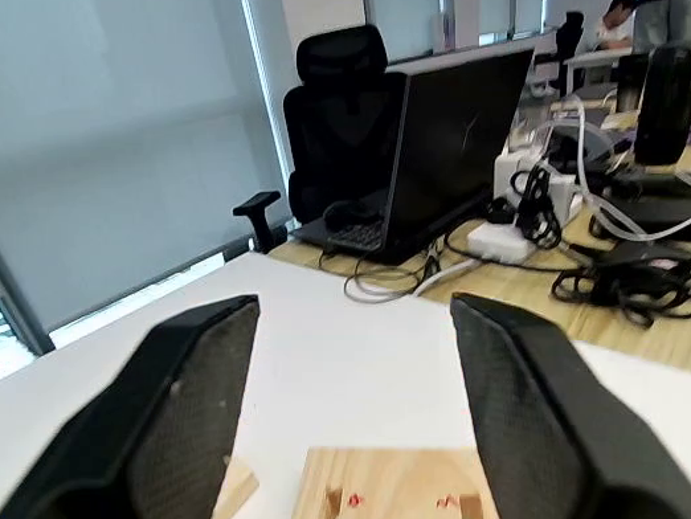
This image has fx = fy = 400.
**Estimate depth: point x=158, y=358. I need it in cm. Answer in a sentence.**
Seen from the camera, point x=158, y=358 lies at a depth of 6.7cm.

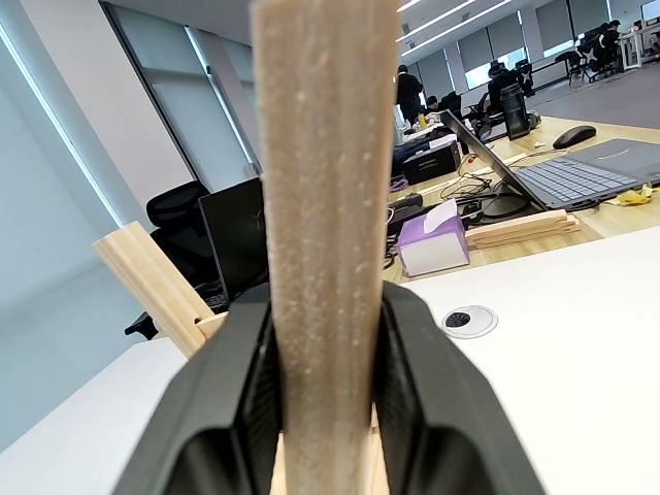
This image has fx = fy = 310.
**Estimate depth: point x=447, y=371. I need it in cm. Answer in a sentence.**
Seen from the camera, point x=447, y=371 lies at a depth of 6.1cm.

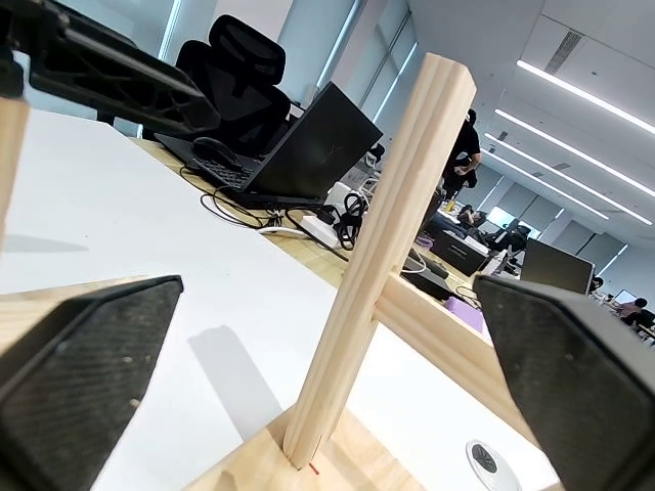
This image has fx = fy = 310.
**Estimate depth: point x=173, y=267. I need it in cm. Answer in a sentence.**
Seen from the camera, point x=173, y=267 lies at a depth of 30.7cm.

